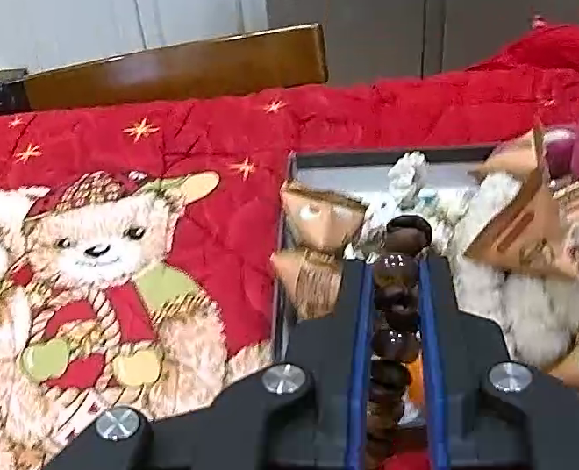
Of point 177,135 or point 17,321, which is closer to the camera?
point 17,321

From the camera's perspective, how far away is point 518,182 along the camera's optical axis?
0.960 feet

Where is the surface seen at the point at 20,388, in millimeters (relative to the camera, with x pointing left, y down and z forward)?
(179, 106, 315)

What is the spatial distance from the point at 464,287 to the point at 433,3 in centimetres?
112.2

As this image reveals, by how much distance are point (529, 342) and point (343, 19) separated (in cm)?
114.3

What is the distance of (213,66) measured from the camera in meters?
0.629

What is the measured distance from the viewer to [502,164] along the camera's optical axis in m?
0.306

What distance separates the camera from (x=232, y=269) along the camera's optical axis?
0.373 metres

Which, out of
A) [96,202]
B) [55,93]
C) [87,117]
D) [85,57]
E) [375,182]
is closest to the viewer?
[375,182]

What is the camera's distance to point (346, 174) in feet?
1.299

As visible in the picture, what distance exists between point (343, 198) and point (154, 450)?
0.905 ft

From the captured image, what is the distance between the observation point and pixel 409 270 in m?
0.117

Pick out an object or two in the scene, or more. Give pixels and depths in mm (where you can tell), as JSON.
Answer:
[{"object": "red blanket", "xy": [103, 144], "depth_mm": 493}, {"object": "brown bead bracelet", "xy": [392, 337]}]

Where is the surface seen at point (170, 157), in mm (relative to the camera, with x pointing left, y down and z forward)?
(107, -66, 472)

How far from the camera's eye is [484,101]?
483 mm

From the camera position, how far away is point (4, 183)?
463 millimetres

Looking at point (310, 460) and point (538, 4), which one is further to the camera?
point (538, 4)
